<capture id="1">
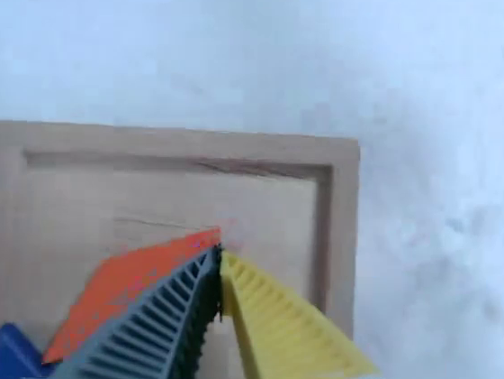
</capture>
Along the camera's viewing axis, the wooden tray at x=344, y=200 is 15 cm out.
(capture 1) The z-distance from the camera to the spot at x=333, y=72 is 16 cm.
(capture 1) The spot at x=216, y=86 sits 15 cm from the camera.
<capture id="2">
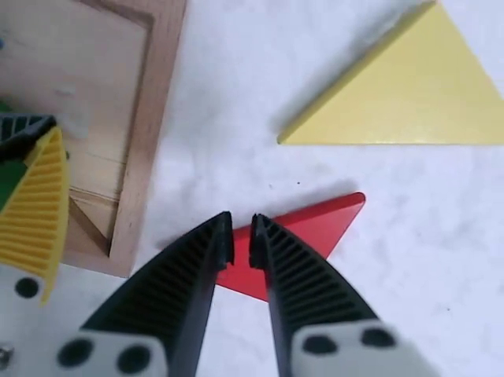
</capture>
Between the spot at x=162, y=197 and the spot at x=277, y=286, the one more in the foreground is the spot at x=277, y=286.
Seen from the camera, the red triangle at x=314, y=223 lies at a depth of 16 cm.
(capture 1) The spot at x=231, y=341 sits 14 cm from the camera.
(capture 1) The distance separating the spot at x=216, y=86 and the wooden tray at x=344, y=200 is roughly 6 cm.
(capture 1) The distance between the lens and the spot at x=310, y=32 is 16 cm.
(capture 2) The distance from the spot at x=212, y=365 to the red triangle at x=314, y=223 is 10 cm.
